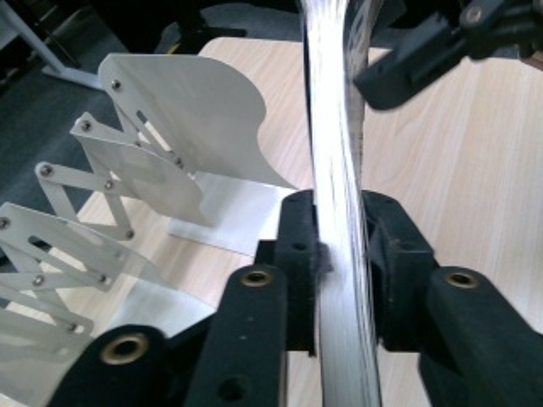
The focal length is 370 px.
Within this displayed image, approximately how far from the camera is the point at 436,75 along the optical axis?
0.471 ft

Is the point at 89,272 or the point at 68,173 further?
the point at 89,272

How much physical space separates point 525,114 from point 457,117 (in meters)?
0.07

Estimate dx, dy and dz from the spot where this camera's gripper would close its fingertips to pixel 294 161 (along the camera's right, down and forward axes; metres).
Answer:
(0.007, -0.056, 0.314)

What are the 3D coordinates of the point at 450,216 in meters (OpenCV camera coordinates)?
(0.171, 0.012, 0.338)

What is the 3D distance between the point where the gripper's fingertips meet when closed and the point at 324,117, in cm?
3.3

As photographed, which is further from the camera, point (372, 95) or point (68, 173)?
point (68, 173)

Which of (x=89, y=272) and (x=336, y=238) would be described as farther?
(x=89, y=272)

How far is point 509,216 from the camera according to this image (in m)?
0.32

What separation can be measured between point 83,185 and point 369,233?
305mm

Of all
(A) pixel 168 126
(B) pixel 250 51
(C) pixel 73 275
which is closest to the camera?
(C) pixel 73 275

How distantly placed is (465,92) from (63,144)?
172.5 cm

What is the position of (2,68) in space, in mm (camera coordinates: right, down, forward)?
(-1431, -723, 2099)

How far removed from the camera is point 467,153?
0.37 m

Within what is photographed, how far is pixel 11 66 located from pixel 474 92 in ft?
8.05

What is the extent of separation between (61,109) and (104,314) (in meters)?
1.78

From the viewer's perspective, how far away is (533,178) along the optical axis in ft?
1.09

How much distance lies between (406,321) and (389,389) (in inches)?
9.48

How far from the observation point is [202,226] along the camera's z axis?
414mm

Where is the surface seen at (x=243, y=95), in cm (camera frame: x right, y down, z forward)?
(-2.2, -8.7, 30.2)

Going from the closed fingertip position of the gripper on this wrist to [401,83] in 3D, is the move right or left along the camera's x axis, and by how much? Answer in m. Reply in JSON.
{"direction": "right", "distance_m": 0.032}

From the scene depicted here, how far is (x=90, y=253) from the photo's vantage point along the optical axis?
34.3 centimetres

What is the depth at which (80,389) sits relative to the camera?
0.05 m

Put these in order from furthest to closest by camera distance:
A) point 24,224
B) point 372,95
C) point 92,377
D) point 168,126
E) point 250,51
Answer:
point 250,51, point 168,126, point 24,224, point 372,95, point 92,377

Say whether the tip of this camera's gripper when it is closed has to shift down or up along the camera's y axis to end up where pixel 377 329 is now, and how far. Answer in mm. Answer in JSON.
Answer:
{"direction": "down", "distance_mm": 20}

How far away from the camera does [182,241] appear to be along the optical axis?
413 millimetres

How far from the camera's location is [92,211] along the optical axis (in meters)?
0.48
